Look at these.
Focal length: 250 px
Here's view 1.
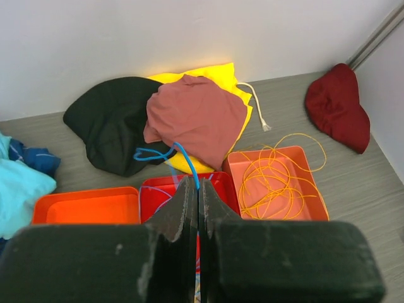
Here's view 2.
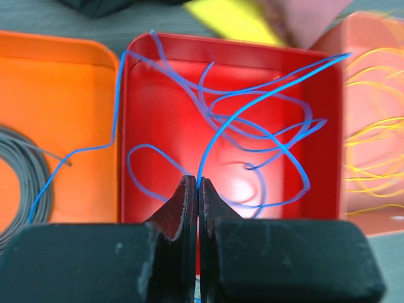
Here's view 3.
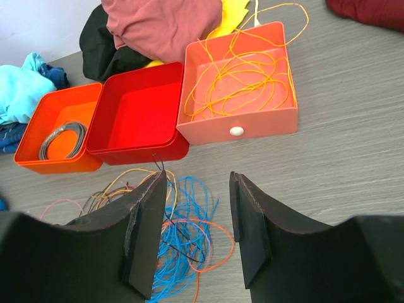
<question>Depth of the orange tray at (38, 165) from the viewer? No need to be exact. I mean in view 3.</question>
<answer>492 mm.</answer>
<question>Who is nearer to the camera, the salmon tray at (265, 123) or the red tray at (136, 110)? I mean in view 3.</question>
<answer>The salmon tray.</answer>
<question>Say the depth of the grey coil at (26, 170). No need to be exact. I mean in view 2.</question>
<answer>206 mm.</answer>
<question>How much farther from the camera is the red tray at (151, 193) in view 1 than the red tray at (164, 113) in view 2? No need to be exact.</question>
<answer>290 mm.</answer>
